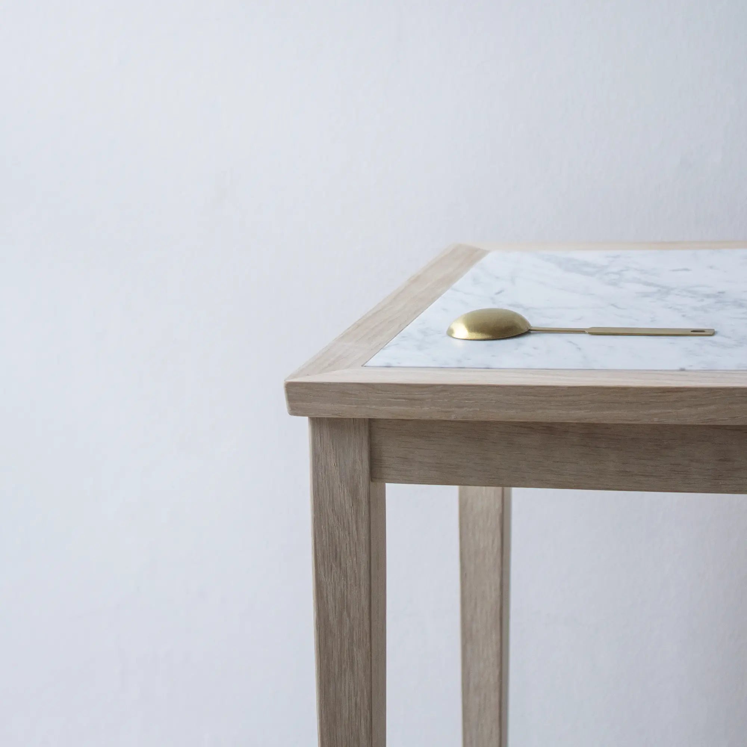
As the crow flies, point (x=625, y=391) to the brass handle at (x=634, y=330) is 11.7 cm.
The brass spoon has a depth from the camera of 99.3 cm.
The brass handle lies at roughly 98.4 cm from the camera.
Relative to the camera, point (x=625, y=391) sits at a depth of 87.7 cm.
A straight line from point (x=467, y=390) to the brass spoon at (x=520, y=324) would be 11.5 cm long.
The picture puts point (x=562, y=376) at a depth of 89.7 cm.
